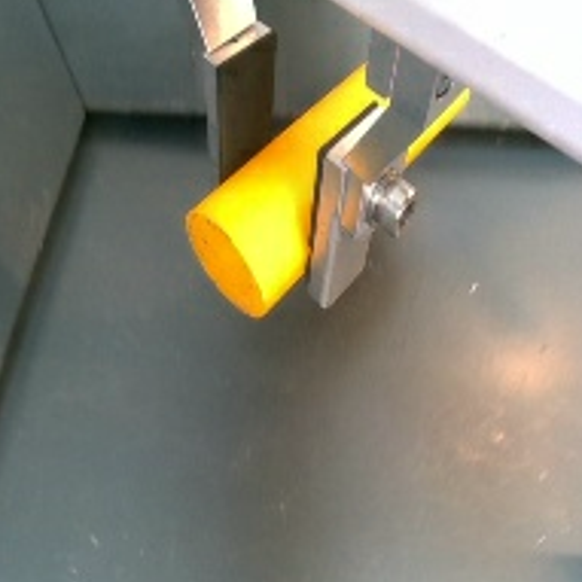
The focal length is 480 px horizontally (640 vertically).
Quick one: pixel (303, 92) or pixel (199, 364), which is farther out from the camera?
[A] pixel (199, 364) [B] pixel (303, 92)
[B] pixel (303, 92)
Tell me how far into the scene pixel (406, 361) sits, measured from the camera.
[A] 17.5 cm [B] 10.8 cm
[A] 17.5 cm
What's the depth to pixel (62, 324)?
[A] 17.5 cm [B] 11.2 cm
[A] 17.5 cm
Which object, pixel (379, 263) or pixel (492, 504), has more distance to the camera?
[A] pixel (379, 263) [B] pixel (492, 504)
[A] pixel (379, 263)
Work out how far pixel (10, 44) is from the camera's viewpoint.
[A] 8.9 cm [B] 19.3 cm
[B] 19.3 cm
